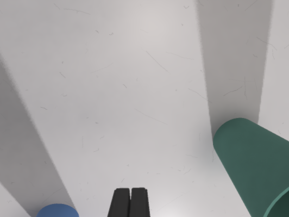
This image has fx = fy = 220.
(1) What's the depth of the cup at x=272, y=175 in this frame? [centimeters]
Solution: ~16.6 cm.
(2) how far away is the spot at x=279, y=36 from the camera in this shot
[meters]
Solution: ~0.228 m.
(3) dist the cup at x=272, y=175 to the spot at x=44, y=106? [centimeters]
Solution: ~21.7 cm.
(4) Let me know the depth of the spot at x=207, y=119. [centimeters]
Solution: ~25.5 cm.
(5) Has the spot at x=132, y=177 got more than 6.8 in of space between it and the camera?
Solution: Yes.
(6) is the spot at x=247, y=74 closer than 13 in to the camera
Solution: Yes.
